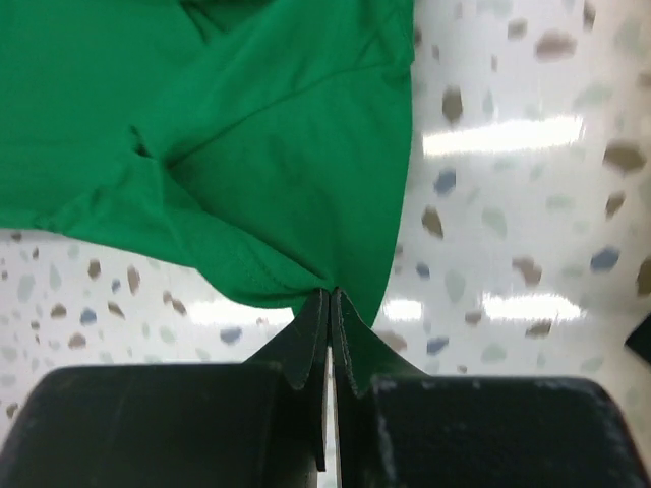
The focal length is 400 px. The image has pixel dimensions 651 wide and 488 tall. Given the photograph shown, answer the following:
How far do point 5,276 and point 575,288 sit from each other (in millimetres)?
452

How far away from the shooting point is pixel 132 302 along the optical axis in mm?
319

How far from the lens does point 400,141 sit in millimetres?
245

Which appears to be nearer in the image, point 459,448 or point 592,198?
point 459,448

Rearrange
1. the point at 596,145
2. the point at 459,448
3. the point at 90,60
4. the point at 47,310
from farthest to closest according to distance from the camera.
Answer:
the point at 47,310
the point at 90,60
the point at 596,145
the point at 459,448

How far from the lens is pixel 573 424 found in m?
0.031

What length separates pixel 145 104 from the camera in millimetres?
292

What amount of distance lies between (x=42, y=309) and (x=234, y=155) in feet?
0.756

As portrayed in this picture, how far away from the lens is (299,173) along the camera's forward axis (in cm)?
26.7

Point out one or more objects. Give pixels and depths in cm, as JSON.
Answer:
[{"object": "green cloth", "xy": [254, 153], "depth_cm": 27.6}]

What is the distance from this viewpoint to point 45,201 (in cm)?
31.8

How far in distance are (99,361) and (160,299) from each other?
8.7 centimetres

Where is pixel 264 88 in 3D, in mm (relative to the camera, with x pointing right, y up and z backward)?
(-45, 107, -264)

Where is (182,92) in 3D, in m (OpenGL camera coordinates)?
(-0.106, 0.111, -0.278)

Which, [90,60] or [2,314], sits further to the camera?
[2,314]

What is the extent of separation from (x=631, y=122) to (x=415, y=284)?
149 mm

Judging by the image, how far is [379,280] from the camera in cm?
25.5

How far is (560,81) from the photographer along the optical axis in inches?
8.76
